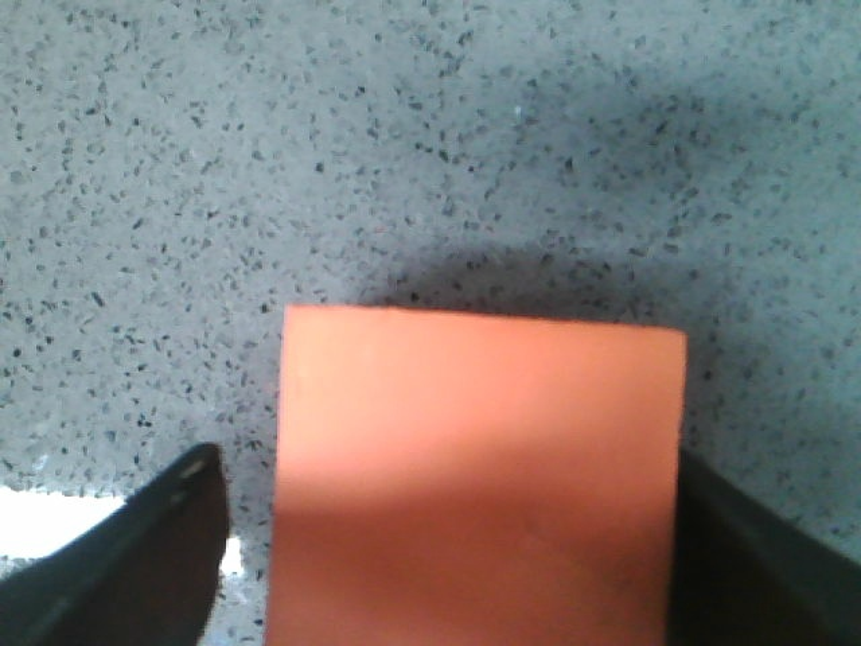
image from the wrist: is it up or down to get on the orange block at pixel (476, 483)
It's up.
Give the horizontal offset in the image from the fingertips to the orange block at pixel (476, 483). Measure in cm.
0.4 cm right to line up with the orange block at pixel (476, 483).
